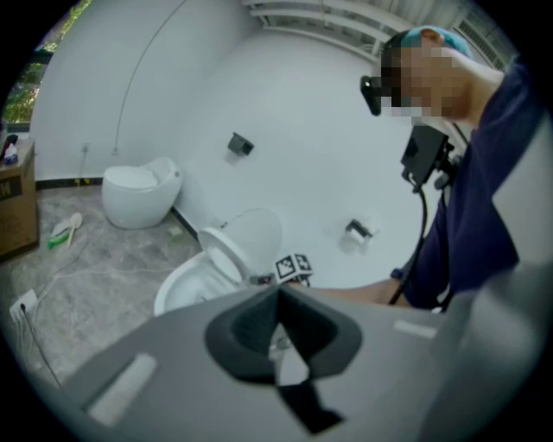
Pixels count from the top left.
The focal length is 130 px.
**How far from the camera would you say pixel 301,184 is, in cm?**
roughly 92.7 cm

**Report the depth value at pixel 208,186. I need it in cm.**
roughly 111.4 cm

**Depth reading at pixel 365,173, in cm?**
roughly 80.6 cm

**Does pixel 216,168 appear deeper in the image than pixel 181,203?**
no

